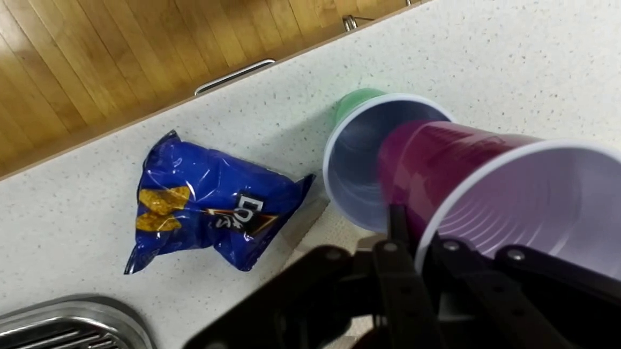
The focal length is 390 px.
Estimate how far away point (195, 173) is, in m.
0.323
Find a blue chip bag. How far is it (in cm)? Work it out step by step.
Location: (210, 200)
Endpoints: (137, 198), (270, 241)
Apparent size = √((270 - 137)² + (241 - 198)²) = 140 px
True size ≈ 11.4 cm
Distance from the camera = focal length × true size / apparent size = 390 × 11.4 / 140 = 31.8 cm
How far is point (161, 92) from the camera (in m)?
1.194
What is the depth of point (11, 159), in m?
1.272
